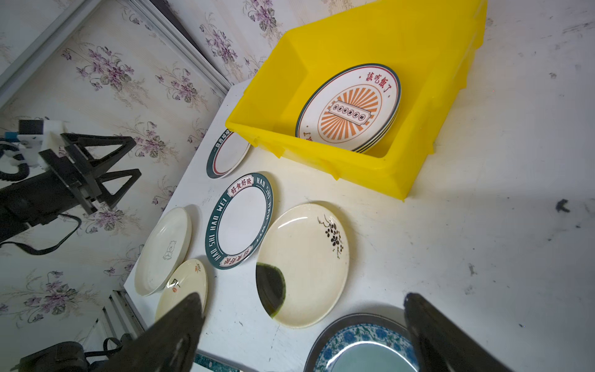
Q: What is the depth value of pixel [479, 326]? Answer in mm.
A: 177 mm
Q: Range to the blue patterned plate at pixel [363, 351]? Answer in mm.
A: 213 mm
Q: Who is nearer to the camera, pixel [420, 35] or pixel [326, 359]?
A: Pixel [326, 359]
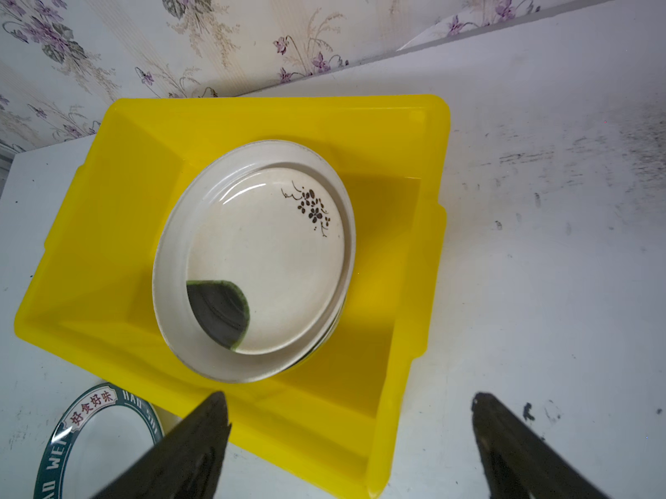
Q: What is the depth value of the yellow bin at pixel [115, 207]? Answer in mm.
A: 345 mm
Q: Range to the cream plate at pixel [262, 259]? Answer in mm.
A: 266 mm
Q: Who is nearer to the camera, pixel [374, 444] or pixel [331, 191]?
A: Pixel [374, 444]
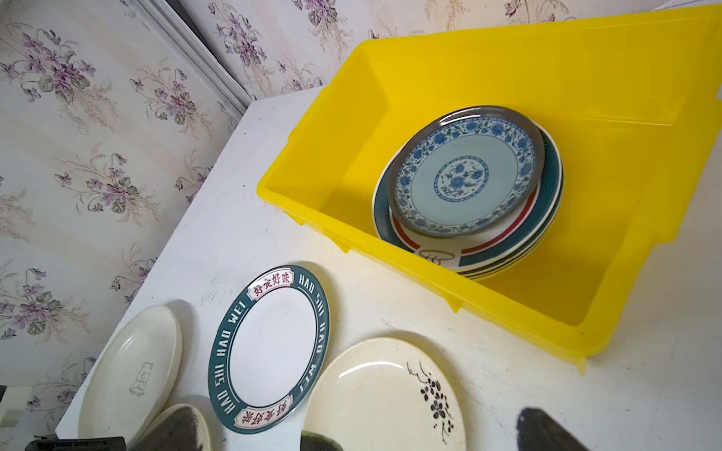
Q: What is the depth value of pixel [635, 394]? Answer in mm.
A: 226 mm
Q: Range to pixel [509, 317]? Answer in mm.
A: 197 mm
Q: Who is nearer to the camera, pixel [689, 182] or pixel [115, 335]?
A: Pixel [689, 182]
